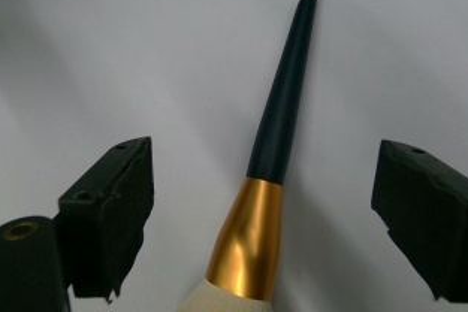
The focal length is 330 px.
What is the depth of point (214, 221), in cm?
15.6
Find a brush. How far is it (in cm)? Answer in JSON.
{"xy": [235, 288], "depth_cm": 12.4}
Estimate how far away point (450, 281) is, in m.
0.069
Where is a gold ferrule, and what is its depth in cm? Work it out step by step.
Pixel: (244, 261)
Endpoints: (220, 231), (279, 244)
Size in the image = sqrt((279 - 220)^2 + (244 - 231)^2) = 60 px
Real size: about 2.5 cm
Depth = focal length * real size / size in the image = 330 * 2.5 / 60 = 13.8 cm
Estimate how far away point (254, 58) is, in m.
0.168
